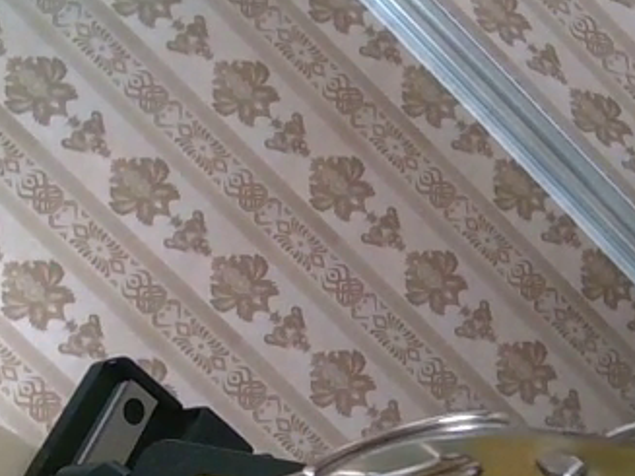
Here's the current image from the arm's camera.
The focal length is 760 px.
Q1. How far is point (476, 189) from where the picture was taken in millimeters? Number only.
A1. 804

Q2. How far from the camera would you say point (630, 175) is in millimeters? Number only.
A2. 762

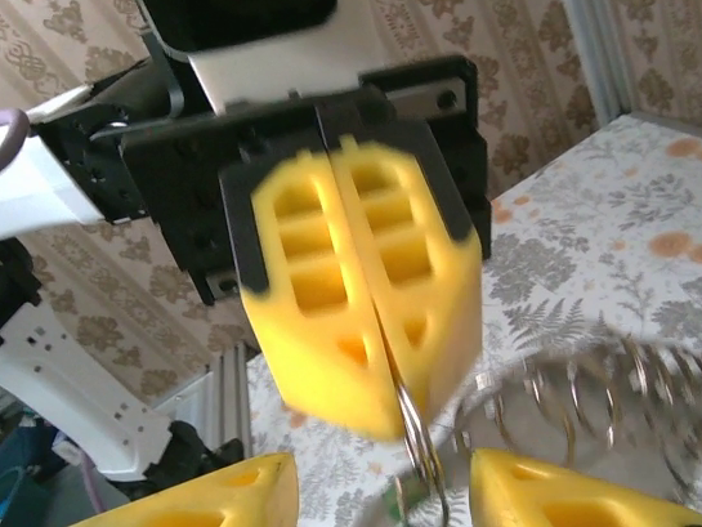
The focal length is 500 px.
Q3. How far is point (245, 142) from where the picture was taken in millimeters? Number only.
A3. 135

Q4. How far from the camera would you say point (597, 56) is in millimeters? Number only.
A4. 752

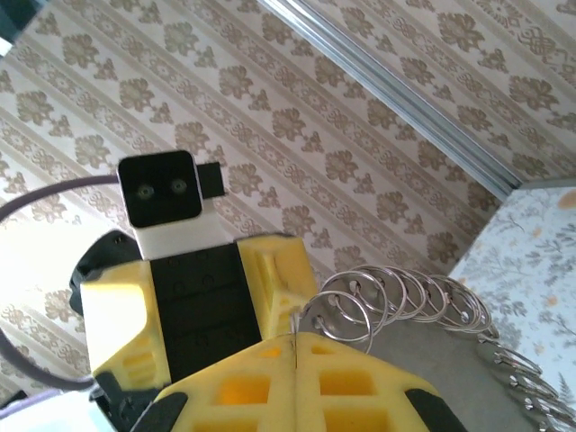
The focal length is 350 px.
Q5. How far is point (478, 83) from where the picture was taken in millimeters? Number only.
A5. 546

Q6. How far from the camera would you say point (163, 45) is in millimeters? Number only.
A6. 688

